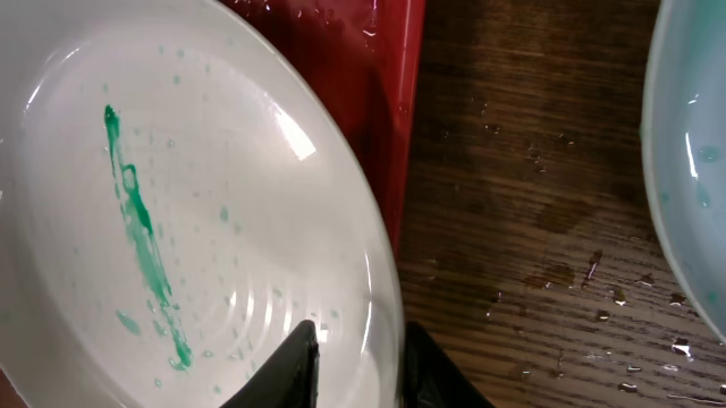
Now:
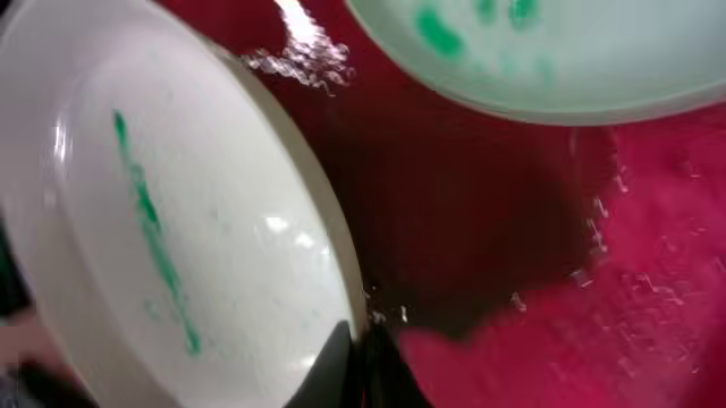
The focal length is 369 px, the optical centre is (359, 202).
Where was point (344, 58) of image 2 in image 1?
out of view
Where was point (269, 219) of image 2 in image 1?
moved
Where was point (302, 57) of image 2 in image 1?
out of view
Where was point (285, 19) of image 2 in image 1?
out of view
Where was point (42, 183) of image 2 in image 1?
out of view
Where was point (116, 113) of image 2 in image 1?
moved
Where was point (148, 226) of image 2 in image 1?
moved
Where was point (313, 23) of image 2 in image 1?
out of view
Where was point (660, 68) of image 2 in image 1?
out of view
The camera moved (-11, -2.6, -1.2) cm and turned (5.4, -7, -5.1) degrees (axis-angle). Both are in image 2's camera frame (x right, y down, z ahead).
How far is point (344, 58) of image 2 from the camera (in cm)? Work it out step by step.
Match in image 1: out of view, so can't triangulate
Estimated depth ≈ 16.5 cm
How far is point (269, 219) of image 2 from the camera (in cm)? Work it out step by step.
Match in image 1: it moved, so can't triangulate
Estimated depth ≈ 11.6 cm
